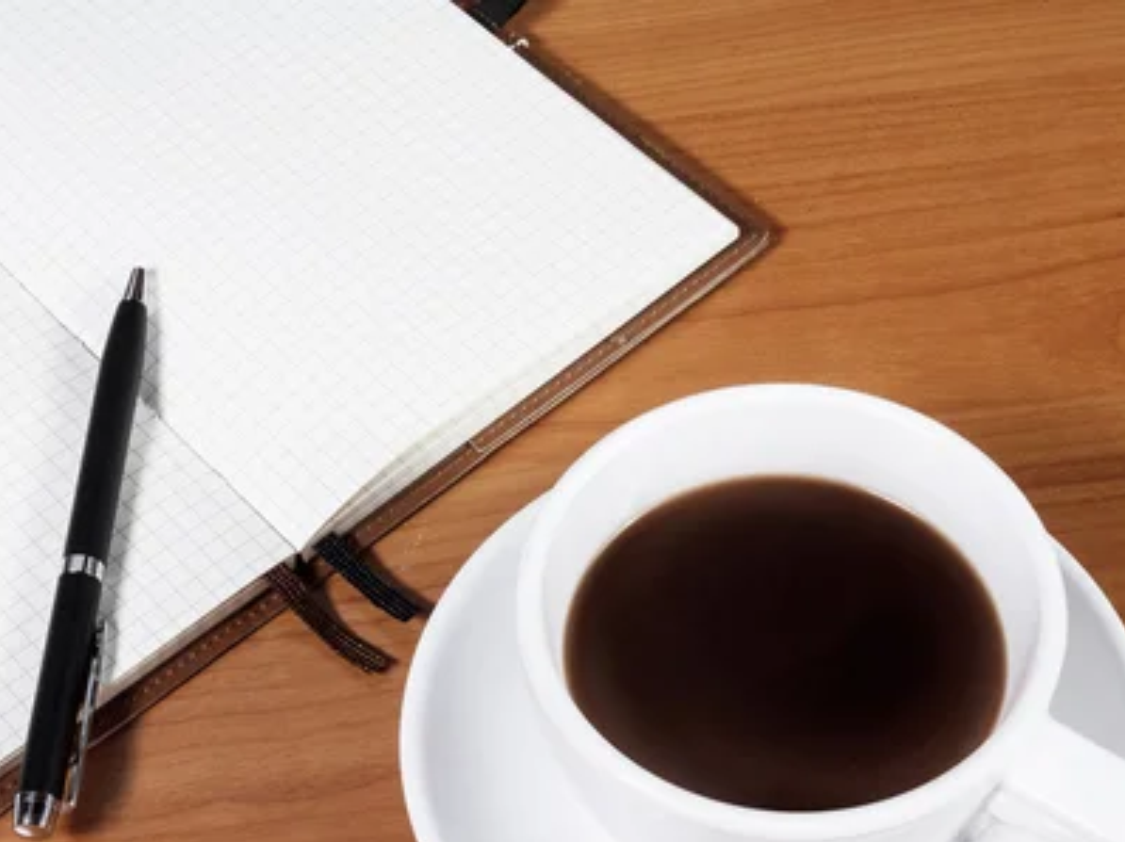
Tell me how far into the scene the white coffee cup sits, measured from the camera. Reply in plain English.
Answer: Looks like 52.0 cm.
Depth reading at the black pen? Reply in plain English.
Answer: About 61.4 cm.
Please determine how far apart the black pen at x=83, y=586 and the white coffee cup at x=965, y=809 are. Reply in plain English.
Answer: The distance is about 19.8 cm.
